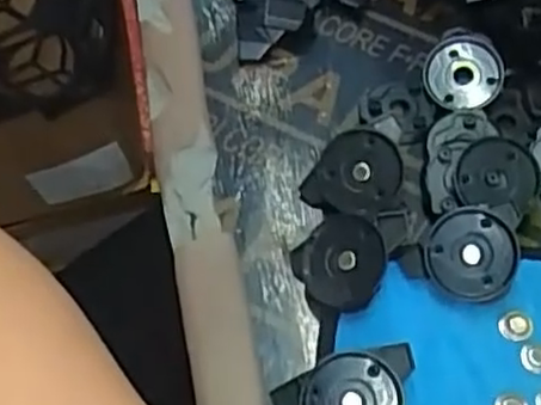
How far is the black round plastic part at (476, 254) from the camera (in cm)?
38.2
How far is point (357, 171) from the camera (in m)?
0.41
